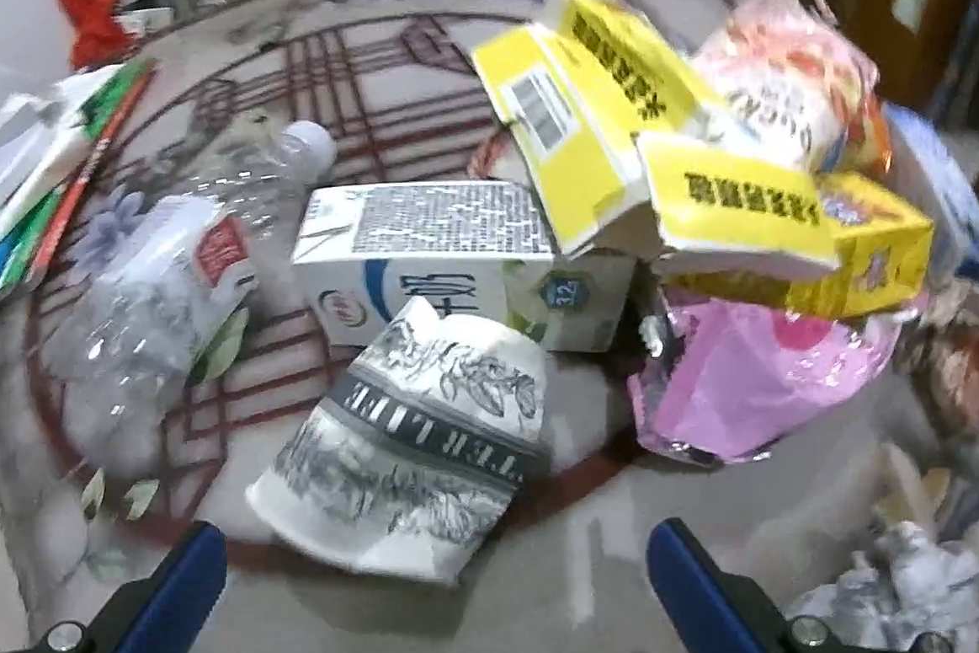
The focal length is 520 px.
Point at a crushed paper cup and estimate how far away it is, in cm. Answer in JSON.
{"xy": [407, 462], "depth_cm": 14.2}
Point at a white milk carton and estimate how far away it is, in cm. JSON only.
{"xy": [468, 246], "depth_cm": 15.6}
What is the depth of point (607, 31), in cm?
14.0
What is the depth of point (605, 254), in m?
0.147
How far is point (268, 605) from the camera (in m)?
0.160
